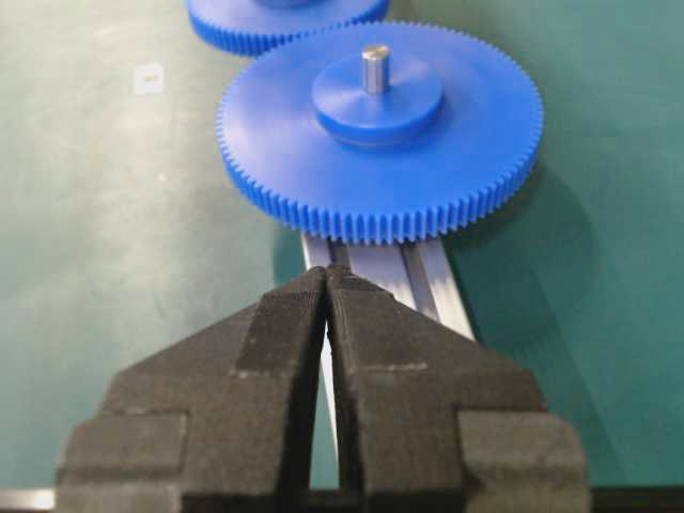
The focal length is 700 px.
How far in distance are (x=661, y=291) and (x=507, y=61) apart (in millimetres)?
130

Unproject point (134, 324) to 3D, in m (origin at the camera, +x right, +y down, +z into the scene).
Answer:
(-0.091, 0.026, 0.311)

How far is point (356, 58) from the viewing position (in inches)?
13.02

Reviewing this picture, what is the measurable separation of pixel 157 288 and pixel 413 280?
119 mm

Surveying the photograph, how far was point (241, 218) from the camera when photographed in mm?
352

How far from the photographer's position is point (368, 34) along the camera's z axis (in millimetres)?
361

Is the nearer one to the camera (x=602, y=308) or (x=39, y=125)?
(x=602, y=308)

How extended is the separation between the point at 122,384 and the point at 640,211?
1.012 ft

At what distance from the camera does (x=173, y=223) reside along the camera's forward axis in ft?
1.157

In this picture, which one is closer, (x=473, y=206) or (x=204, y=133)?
(x=473, y=206)

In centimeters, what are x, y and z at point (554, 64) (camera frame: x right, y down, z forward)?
(13.2, -12.4, 42.4)

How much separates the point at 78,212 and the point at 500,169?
0.217m

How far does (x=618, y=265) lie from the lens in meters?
0.316

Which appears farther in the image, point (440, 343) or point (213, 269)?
point (213, 269)

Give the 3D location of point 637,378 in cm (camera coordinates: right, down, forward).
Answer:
(11.9, 4.5, 27.6)

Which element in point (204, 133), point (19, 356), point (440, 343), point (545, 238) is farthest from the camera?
point (204, 133)

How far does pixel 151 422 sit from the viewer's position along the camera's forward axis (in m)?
0.080

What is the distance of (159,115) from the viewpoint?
0.416 metres

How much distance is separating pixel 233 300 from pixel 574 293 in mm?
152

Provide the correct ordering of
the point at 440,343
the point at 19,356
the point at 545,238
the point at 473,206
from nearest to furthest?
the point at 440,343 < the point at 473,206 < the point at 19,356 < the point at 545,238

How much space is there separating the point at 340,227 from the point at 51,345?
139 mm

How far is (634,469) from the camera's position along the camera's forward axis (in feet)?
0.823

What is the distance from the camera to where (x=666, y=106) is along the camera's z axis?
390 millimetres
